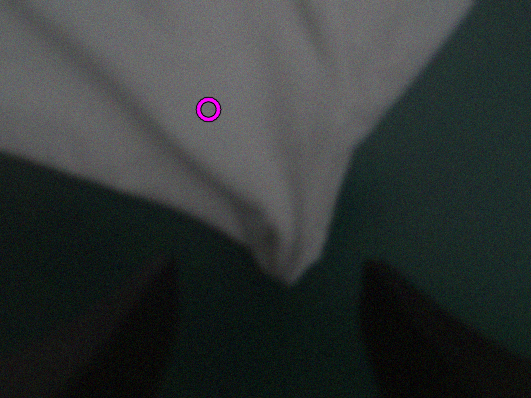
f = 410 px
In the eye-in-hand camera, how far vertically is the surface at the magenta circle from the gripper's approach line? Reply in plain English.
Approximately 1.4 inches up.
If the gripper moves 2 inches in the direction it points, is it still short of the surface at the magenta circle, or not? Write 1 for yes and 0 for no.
1
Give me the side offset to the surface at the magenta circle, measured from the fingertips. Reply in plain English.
1.1 inches to the left, more or less.
